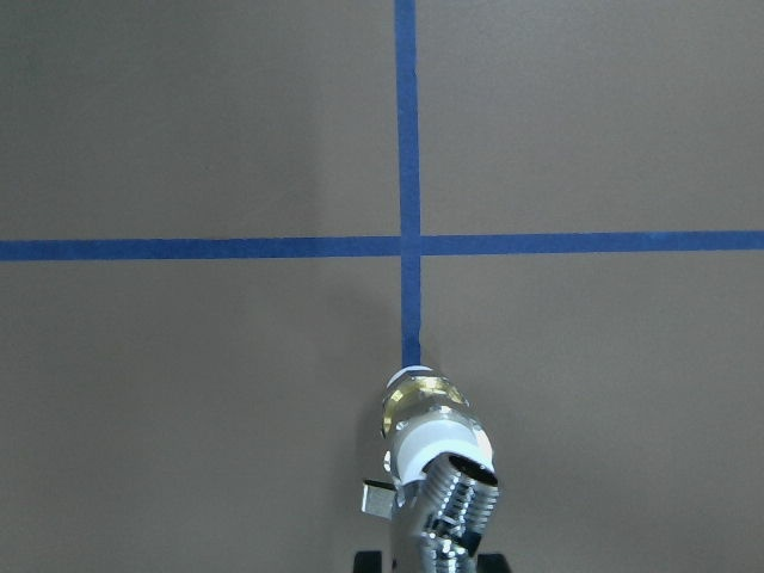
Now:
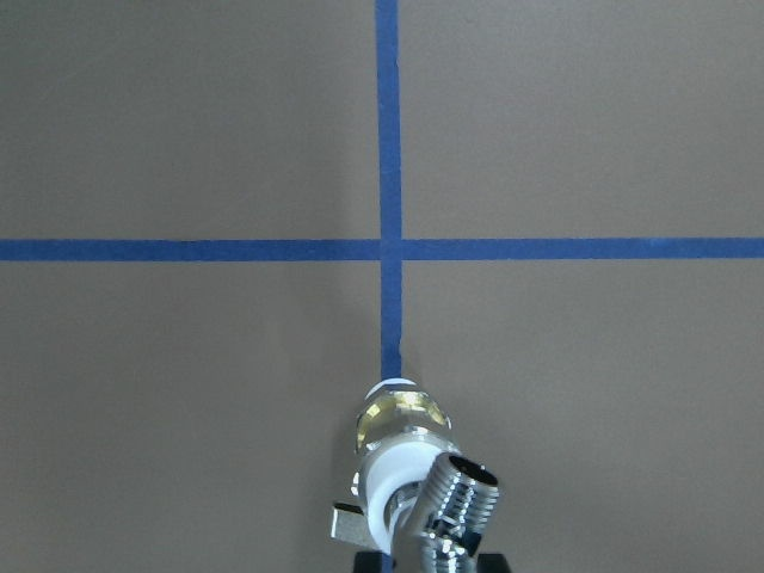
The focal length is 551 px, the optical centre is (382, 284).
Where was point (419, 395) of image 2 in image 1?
[439, 380]
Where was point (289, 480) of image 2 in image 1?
[317, 462]
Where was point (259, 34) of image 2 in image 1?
[287, 46]
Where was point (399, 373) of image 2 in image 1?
[418, 361]
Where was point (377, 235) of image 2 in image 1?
[398, 232]
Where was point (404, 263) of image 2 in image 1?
[422, 258]
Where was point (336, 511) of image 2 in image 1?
[366, 487]
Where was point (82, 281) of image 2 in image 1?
[123, 278]
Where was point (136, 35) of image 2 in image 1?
[172, 48]
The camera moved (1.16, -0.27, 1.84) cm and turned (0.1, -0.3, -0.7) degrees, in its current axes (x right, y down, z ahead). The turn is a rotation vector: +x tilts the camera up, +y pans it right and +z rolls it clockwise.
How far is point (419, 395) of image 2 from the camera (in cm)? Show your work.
Match in image 1: (439, 380)
Lens distortion: small
Without the rotation = (439, 380) rotated by (-0.1, 0.3, 0.7) degrees = (441, 382)
Disparity in x = 441 − 419 = 22 px
Pixels from centre = 441 − 382 = 59 px
Depth = (focal length × move right − pixels from centre × move ahead) / disparity = (551 × 1.16 − 59 × 1.84) / 22 = (639.16 − 108.56) / 22 = 530.6 / 22 = 24.1 cm
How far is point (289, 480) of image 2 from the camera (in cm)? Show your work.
Match in image 1: (317, 462)
Lens distortion: small
Without the rotation = (317, 462) rotated by (-0.1, 0.3, 0.7) degrees = (318, 462)
Disparity in x = 318 − 289 = 29 px
Pixels from centre = 318 − 382 = -64 px
Depth = (focal length × move right − pixels from centre × move ahead) / disparity = (551 × 1.16 − (-64) × 1.84) / 29 = (639.16 − (-117.76)) / 29 = 756.92 / 29 = 26.1 cm
